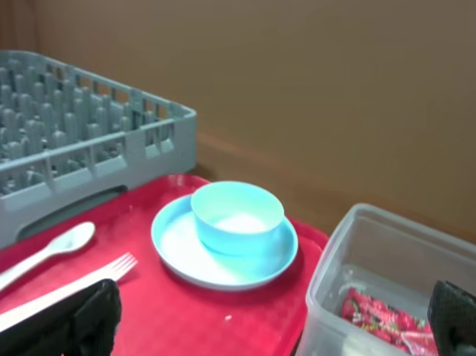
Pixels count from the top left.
Tell me the end-effector-frame translation to the shiny red snack wrapper. Right by 11.8 centimeters, down by 20.9 centimeters and forward by 17.4 centimeters
fingertips to the white plastic spoon under 20 centimeters? No
Determine whether the pale blue bowl @ (239, 210) is within 80 centimeters of the end-effector fingertips. Yes
